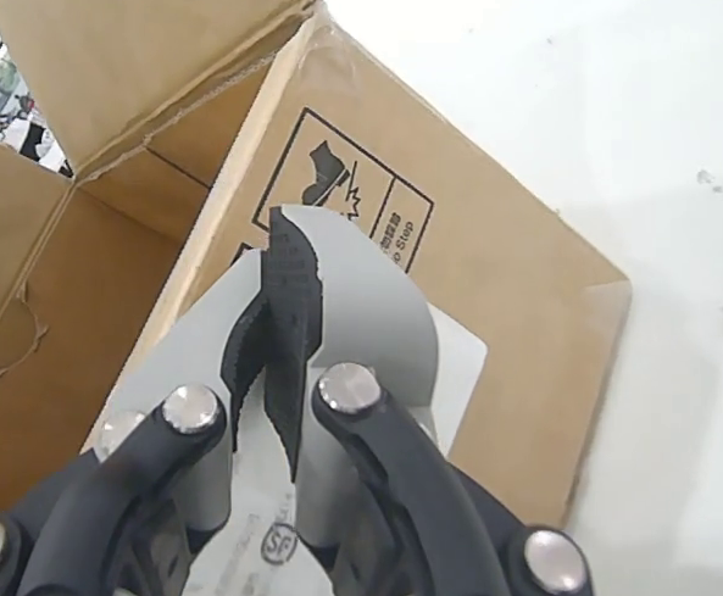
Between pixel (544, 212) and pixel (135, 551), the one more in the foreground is pixel (135, 551).
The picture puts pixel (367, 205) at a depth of 15.3 centimetres.
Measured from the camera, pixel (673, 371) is 21.1 centimetres away.
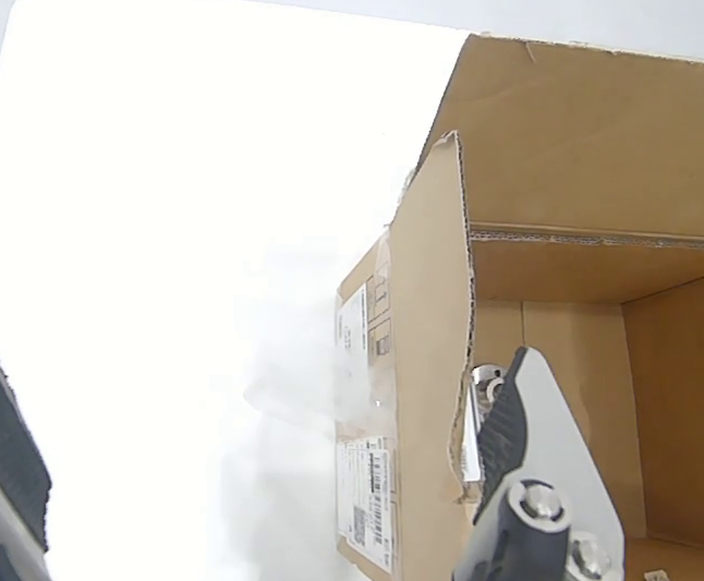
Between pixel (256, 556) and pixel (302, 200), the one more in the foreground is pixel (256, 556).
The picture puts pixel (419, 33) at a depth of 60.8 centimetres.
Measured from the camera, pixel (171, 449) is 42.5 centimetres away.
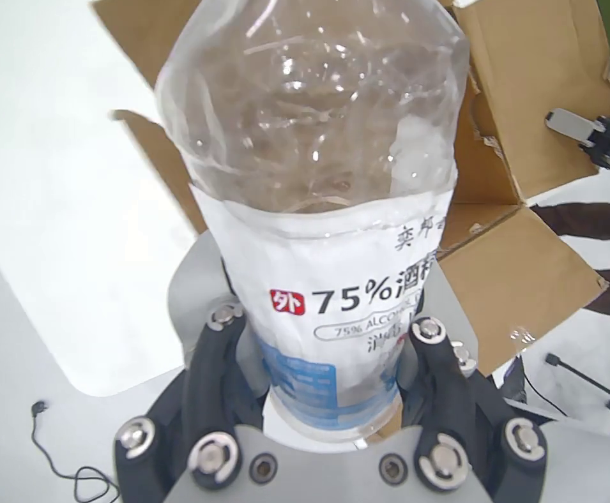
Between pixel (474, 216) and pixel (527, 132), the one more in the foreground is pixel (527, 132).
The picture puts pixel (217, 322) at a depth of 9.5 centimetres.
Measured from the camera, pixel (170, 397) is 8.2 centimetres away.
